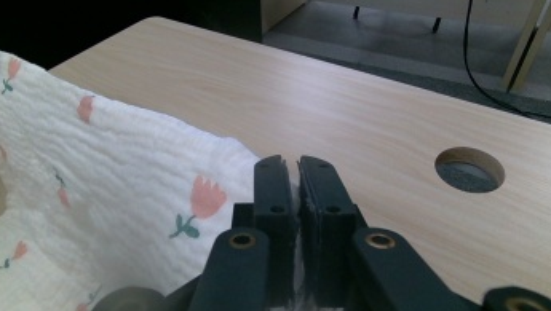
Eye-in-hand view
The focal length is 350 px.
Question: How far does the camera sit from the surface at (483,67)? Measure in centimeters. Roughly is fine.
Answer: 145

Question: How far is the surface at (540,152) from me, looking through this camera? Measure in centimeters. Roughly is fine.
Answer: 29

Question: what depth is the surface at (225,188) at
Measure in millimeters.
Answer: 134

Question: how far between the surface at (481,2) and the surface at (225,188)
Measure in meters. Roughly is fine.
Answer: 1.41

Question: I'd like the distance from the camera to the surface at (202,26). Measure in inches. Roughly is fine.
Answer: 44

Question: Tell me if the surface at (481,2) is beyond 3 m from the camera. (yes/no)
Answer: No

